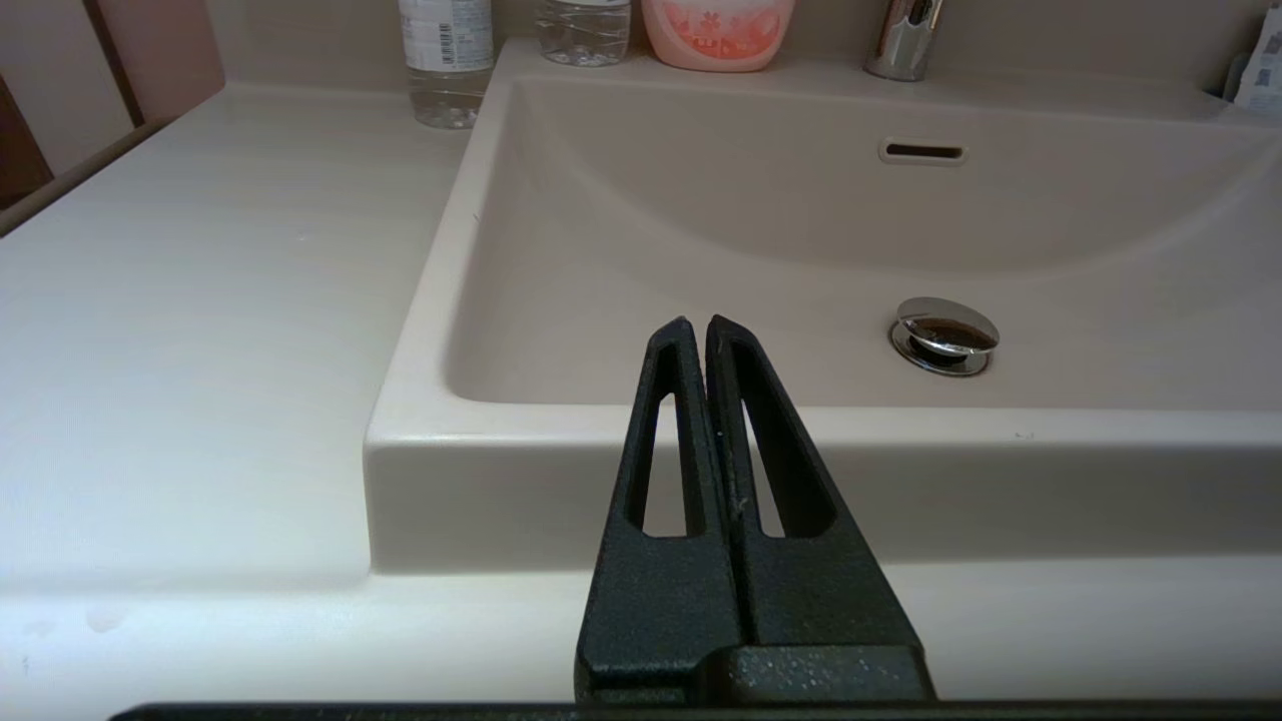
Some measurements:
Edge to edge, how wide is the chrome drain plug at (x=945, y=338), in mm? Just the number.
59
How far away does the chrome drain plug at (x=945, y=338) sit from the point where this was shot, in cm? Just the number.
41.0
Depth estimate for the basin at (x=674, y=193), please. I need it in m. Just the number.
0.455
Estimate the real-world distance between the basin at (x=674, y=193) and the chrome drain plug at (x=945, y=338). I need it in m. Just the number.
0.202
